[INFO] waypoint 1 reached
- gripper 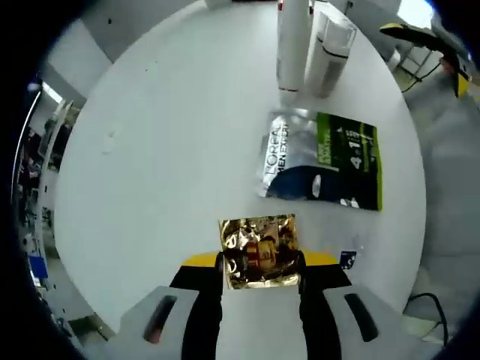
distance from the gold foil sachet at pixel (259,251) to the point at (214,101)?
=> 19.9 cm
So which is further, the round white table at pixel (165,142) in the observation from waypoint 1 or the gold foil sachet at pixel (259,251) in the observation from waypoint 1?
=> The round white table
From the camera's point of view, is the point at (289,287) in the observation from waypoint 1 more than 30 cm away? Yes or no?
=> No
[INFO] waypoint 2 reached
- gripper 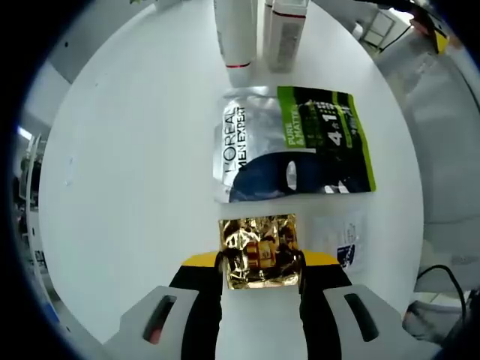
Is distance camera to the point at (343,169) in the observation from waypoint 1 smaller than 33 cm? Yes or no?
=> Yes
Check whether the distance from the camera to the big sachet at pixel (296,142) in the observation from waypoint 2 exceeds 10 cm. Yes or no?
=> Yes
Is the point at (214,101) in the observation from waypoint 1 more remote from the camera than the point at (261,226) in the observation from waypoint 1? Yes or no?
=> Yes
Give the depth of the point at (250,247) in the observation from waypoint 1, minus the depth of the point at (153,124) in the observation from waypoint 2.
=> -2.1 cm
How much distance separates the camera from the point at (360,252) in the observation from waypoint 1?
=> 14.1 cm
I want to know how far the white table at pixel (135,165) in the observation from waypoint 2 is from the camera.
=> 13.5 cm
